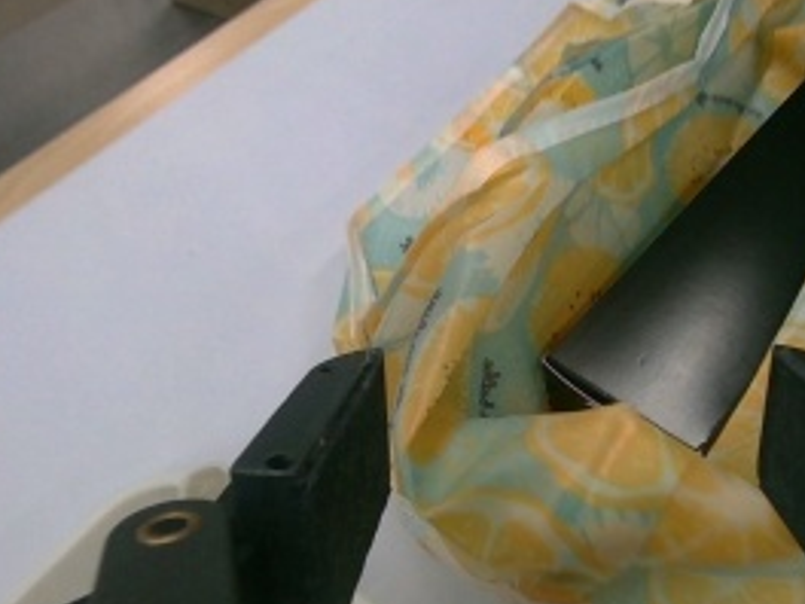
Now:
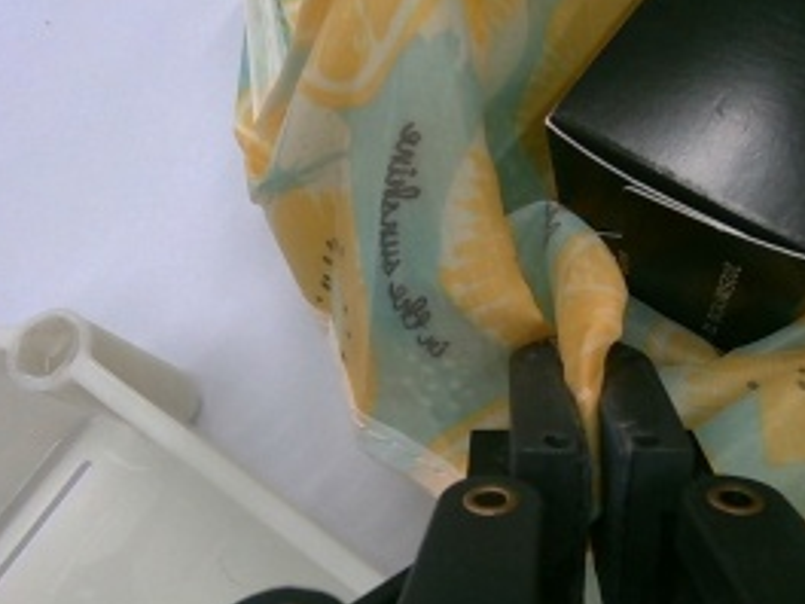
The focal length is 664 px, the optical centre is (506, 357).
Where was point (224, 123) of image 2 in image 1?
[318, 333]
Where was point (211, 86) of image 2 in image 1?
[308, 307]
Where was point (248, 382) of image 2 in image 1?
hidden
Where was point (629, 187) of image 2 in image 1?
[591, 406]
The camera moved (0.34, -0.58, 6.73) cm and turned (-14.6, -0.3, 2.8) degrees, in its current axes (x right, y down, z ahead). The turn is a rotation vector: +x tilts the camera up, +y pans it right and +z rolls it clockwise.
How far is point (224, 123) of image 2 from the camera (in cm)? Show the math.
Match in image 1: (318, 333)
Lens distortion: small
Without the rotation = (318, 333) rotated by (14.6, 0.3, -2.8) degrees = (309, 168)
Parallax in x = 309 − 224 = 85 px
Pixels from centre = 309 − 506 = -197 px
Depth = (focal length × move right − pixels from centre × move ahead) ÷ parallax = (664 × 0.34 − (-197) × 6.73) ÷ 85 = (225.76 − (-1325.81)) ÷ 85 = 1551.57 ÷ 85 = 18.3 cm
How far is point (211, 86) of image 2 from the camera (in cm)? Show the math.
Match in image 1: (308, 307)
Lens distortion: small
Without the rotation = (308, 307) rotated by (14.6, 0.3, -2.8) degrees = (295, 140)
Parallax in x = 295 − 211 = 84 px
Pixels from centre = 295 − 506 = -211 px
Depth = (focal length × move right − pixels from centre × move ahead) ÷ parallax = (664 × 0.34 − (-211) × 6.73) ÷ 84 = (225.76 − (-1420.03)) ÷ 84 = 1645.79 ÷ 84 = 19.6 cm
